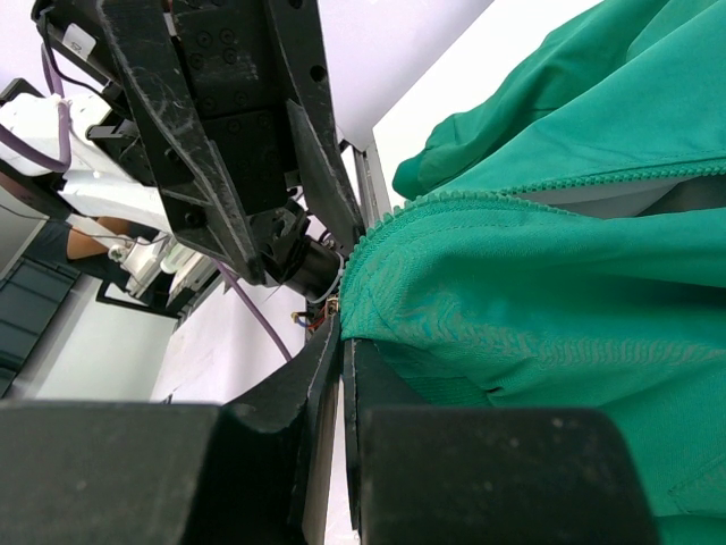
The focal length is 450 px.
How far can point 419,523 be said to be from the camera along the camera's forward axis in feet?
0.092

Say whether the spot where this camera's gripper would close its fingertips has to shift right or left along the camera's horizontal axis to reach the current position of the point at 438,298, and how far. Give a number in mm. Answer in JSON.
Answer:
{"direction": "right", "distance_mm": 27}

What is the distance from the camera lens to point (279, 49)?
0.190 meters

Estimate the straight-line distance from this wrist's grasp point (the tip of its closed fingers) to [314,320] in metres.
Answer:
0.366

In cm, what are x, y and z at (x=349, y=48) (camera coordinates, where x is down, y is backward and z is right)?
(-33.8, -64.6, -1.9)

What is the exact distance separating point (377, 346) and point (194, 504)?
9.5cm

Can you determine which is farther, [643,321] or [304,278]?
[304,278]

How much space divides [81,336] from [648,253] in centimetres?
293.2

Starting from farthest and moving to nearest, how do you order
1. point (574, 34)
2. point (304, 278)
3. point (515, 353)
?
1. point (304, 278)
2. point (574, 34)
3. point (515, 353)

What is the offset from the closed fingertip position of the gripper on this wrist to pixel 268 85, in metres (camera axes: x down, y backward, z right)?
(-0.105, -0.053, -0.037)

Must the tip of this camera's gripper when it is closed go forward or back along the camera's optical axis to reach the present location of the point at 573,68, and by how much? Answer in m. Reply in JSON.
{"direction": "forward", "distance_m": 0.166}

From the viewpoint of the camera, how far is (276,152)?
0.711 feet

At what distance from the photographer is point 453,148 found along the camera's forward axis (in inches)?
15.35

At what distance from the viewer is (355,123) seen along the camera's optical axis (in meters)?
0.723

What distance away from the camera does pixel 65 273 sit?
2.644m

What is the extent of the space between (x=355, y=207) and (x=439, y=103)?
17.41 inches

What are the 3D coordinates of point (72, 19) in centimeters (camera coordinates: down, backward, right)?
(-13.5, -22.8, -15.1)

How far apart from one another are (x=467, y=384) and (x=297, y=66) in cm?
14.7

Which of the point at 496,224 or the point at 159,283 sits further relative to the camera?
the point at 159,283

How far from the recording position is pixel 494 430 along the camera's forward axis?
0.032 metres

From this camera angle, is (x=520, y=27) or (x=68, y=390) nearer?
(x=520, y=27)

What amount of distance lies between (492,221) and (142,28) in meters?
0.149

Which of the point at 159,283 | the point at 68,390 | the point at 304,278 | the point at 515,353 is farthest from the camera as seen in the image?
the point at 68,390

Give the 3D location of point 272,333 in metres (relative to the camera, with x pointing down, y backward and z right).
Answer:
(0.060, -0.494, -0.100)

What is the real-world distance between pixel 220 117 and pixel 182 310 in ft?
3.293

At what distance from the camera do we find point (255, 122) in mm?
207

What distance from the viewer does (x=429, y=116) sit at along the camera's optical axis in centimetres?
56.7
